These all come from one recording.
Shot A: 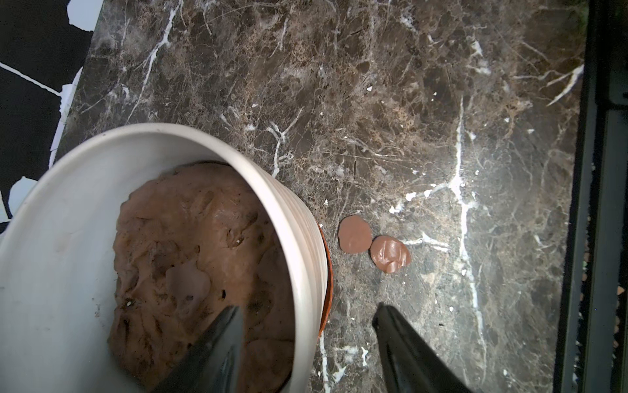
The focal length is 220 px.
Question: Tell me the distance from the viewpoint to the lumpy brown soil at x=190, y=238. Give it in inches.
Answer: The depth of the lumpy brown soil at x=190, y=238 is 7.0 inches.

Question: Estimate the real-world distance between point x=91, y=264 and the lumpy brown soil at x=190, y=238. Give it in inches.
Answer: Between point x=91, y=264 and the lumpy brown soil at x=190, y=238, the distance is 3.2 inches.

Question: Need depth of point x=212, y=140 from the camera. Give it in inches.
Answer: The image puts point x=212, y=140 at a depth of 4.5 inches.

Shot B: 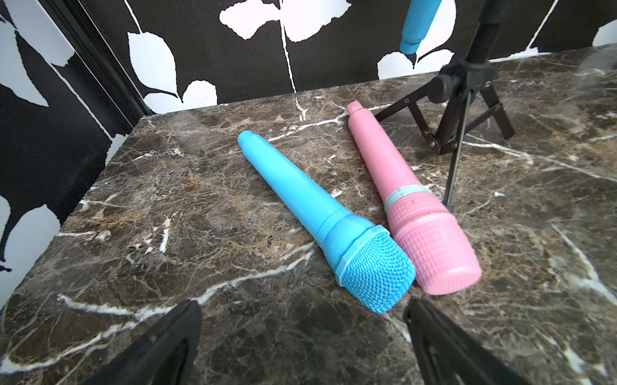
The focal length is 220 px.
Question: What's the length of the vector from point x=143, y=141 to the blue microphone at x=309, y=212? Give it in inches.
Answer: The segment joining point x=143, y=141 and the blue microphone at x=309, y=212 has a length of 12.5 inches.

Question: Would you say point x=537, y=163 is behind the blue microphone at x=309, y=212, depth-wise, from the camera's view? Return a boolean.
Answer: true

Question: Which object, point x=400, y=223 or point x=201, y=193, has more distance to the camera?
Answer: Ranking point x=400, y=223 and point x=201, y=193 by depth, the farther comes out as point x=201, y=193.

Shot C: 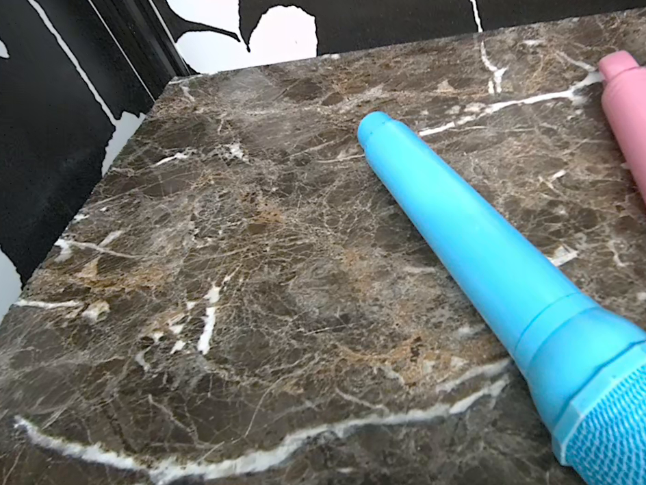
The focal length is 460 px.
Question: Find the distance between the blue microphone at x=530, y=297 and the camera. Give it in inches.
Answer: The blue microphone at x=530, y=297 lies at roughly 6.0 inches from the camera.

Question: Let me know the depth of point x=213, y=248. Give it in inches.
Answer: The estimated depth of point x=213, y=248 from the camera is 11.3 inches.

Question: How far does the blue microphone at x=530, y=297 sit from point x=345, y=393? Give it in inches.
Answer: The distance separating point x=345, y=393 and the blue microphone at x=530, y=297 is roughly 3.4 inches.

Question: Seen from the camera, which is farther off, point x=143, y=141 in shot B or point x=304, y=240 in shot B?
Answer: Of the pair point x=143, y=141 in shot B and point x=304, y=240 in shot B, the one farther out is point x=143, y=141 in shot B.

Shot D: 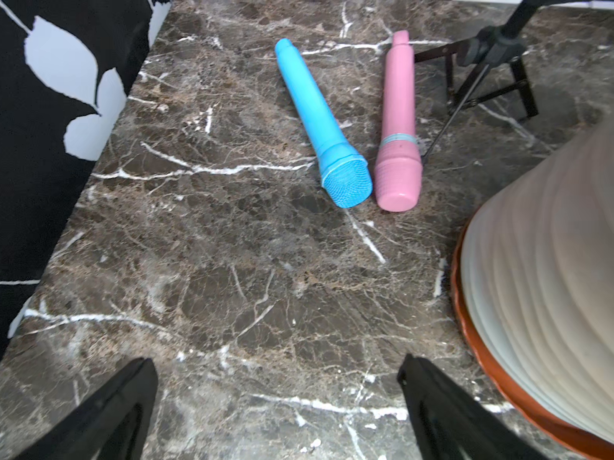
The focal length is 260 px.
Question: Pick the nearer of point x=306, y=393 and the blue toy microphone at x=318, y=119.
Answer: Of point x=306, y=393 and the blue toy microphone at x=318, y=119, the lower depth value goes to point x=306, y=393.

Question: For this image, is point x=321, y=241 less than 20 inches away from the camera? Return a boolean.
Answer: true

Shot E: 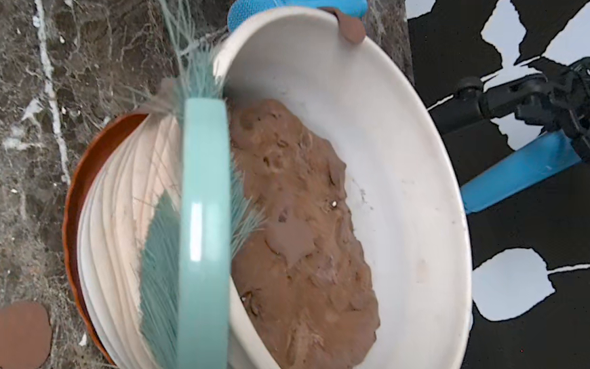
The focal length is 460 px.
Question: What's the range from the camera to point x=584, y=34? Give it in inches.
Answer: The z-distance from the camera to point x=584, y=34 is 23.9 inches.

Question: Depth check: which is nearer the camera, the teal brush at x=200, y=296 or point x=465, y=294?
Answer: Of the teal brush at x=200, y=296 and point x=465, y=294, the lower depth value goes to the teal brush at x=200, y=296.

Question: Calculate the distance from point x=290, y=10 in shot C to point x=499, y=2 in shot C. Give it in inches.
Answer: The distance of point x=290, y=10 in shot C from point x=499, y=2 in shot C is about 7.1 inches.

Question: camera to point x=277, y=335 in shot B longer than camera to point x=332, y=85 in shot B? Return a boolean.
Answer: false

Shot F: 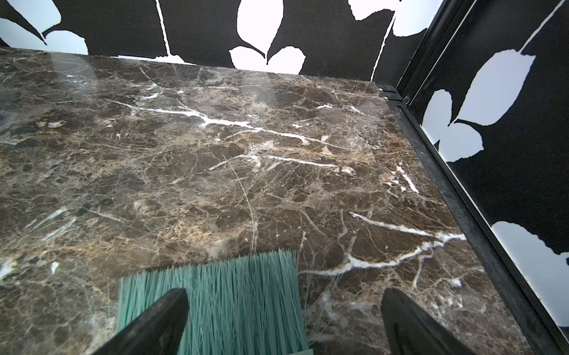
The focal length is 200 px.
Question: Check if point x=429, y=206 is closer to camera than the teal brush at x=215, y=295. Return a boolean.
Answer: false

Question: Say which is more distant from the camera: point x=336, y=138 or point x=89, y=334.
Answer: Between point x=336, y=138 and point x=89, y=334, the greater distance from the camera belongs to point x=336, y=138.

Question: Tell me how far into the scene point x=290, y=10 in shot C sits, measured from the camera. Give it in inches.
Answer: The estimated depth of point x=290, y=10 in shot C from the camera is 16.5 inches.

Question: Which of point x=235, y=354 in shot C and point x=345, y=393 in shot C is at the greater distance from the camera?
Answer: Of the pair point x=235, y=354 in shot C and point x=345, y=393 in shot C, the one farther out is point x=235, y=354 in shot C.

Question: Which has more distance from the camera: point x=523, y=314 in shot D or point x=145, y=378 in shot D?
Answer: Depth comparison of point x=145, y=378 in shot D and point x=523, y=314 in shot D: the farther is point x=523, y=314 in shot D.

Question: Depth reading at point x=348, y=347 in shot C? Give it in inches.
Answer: The estimated depth of point x=348, y=347 in shot C from the camera is 8.3 inches.

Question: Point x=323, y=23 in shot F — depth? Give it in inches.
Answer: The distance from the camera to point x=323, y=23 in shot F is 13.5 inches.

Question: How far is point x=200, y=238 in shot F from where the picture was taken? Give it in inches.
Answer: The image puts point x=200, y=238 in shot F at a depth of 6.8 inches.

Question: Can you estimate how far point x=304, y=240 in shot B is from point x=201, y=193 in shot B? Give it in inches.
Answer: The 3D distance between point x=201, y=193 in shot B and point x=304, y=240 in shot B comes to 5.4 inches.

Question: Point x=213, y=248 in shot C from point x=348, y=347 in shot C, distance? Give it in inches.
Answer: The estimated distance from point x=348, y=347 in shot C to point x=213, y=248 in shot C is 4.4 inches.

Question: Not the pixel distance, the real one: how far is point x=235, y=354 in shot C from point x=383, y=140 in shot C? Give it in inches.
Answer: In the real scene, point x=235, y=354 in shot C and point x=383, y=140 in shot C are separated by 5.0 inches, point to point.

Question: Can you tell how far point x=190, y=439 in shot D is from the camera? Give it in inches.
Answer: Point x=190, y=439 in shot D lies at roughly 8.8 inches from the camera.

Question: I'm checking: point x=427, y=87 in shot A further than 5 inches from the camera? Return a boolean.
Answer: true

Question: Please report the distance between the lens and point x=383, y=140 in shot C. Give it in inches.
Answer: From where the picture was taken, point x=383, y=140 in shot C is about 10.0 inches away.

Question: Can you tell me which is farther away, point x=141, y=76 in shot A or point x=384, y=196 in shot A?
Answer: Comparing point x=141, y=76 in shot A with point x=384, y=196 in shot A, the object at greater depth is point x=141, y=76 in shot A.

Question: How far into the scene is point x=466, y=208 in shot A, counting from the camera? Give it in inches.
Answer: From the lens, point x=466, y=208 in shot A is about 9.8 inches away.

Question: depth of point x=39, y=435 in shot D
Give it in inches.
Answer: Point x=39, y=435 in shot D sits 8.6 inches from the camera.

